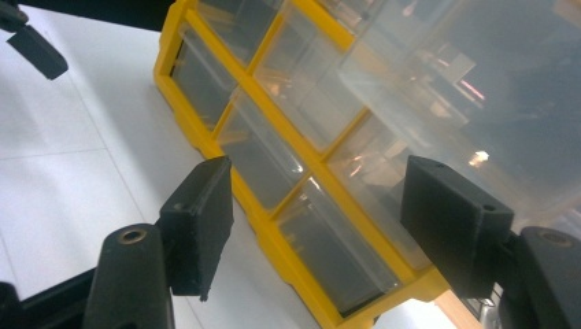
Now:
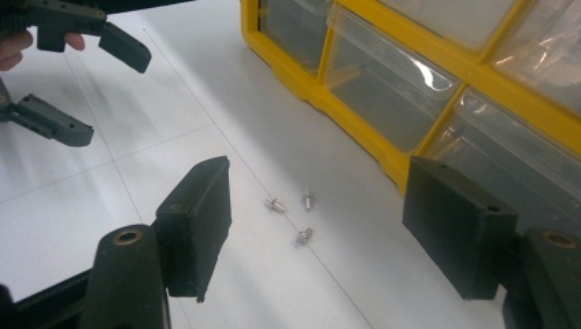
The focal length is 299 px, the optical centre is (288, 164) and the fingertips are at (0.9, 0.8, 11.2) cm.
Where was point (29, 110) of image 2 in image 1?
out of view
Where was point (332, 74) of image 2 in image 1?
[225, 134]
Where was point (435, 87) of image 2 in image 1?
[292, 168]
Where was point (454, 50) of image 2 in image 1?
[308, 148]
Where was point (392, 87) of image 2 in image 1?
[268, 156]
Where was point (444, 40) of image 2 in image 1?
[303, 139]
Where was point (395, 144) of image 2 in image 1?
[260, 202]
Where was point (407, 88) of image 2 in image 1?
[276, 162]
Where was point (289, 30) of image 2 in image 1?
[198, 88]
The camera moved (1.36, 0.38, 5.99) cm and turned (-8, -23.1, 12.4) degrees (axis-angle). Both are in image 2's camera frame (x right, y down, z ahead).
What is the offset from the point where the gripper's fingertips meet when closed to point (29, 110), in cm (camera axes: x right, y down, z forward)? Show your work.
Match in image 1: out of view, so can't triangulate
Depth ~ 17.8 cm
Right of the camera ~ -15.6 cm
Down from the camera ~ -3.3 cm
From the fingertips = (right, down, depth) - fingertips = (-15.6, -3.3, 17.8) - (0.9, 0.8, 11.2) = (-16.5, -4.1, 6.6) cm
Between the fingers? no
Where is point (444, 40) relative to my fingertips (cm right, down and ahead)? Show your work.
Match in image 1: (303, 139)
Lens distortion: small
With the camera's turn undone = (303, 139) rotated by (8, 23.1, -12.4) degrees = (423, 74)
Disparity in y = 74 - 40 = 34 px
Pixels from centre = 74 - 164 = -90 px
Depth = (focal length * move down - pixels from centre * move ahead) / disparity = (299 * 0.38 - (-90) * 5.99) / 34 = (113.62 - (-539.1)) / 34 = 652.72 / 34 = 19.2 cm
Right of the camera ~ 10.1 cm
Down from the camera ~ -8.1 cm
From the fingertips = (right, down, depth) - fingertips = (10.1, -8.1, 19.2) - (0.9, 0.8, 11.2) = (9.2, -8.9, 8.0) cm
Between the fingers? no
